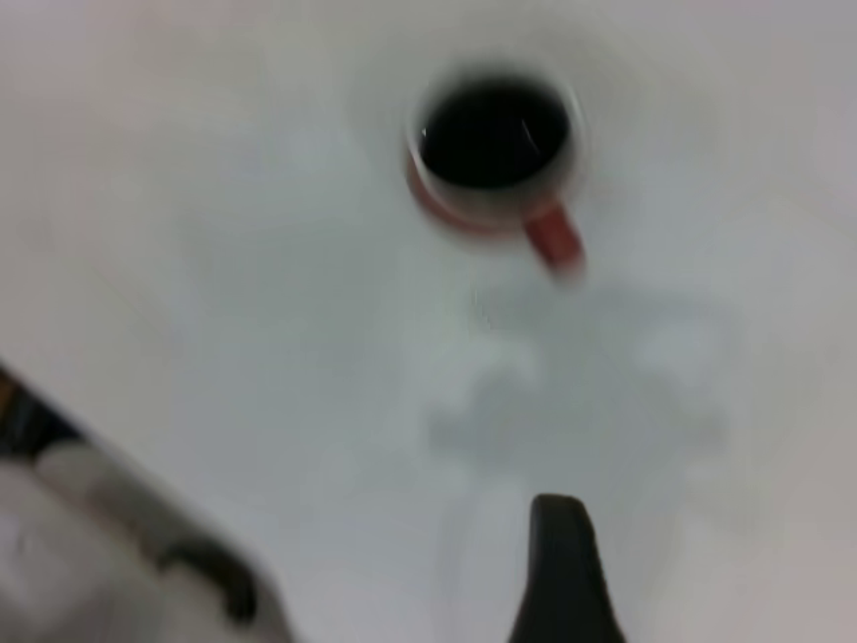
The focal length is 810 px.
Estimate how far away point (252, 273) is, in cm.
48.0
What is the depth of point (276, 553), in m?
0.481
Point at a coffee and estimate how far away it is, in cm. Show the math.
Location: (498, 130)
Edge pixels: (426, 167), (560, 100)
Size in the image = sqrt((560 - 426)^2 + (167 - 100)^2) = 150 px
Physical size: about 7.8 cm
Depth = focal length * physical size / size in the image = 810 * 7.8 / 150 = 42.1 cm
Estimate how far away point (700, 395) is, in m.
0.466
